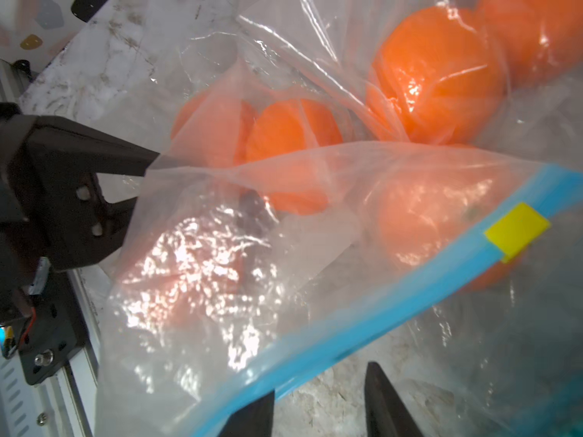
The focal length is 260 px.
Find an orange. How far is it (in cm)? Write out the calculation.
Location: (439, 77)
Opposite edges: (386, 40), (495, 111)
Span in pixels = sqrt((495 - 386)^2 + (111 - 40)^2) = 130 px
Physical span ≈ 6.8 cm
Distance from the camera = focal length * physical span / span in pixels = 260 * 6.8 / 130 = 13.6 cm
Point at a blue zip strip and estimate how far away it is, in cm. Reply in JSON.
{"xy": [277, 371], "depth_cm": 8.4}
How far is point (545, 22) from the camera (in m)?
0.13
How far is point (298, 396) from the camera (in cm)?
19.1
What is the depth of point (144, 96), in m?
0.28
